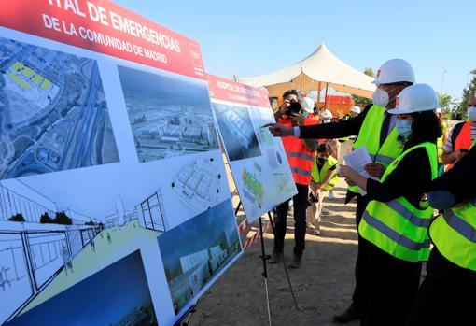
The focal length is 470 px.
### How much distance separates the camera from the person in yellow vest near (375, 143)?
I'd estimate 3.13 m.

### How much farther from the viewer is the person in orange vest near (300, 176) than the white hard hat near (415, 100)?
Roughly 1.80 m farther from the camera.

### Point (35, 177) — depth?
Around 1.73 m.

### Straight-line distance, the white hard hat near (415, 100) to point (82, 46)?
1.79 m or so.

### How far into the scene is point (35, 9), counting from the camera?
1.81 m, roughly.

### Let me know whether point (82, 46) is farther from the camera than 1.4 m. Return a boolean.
True

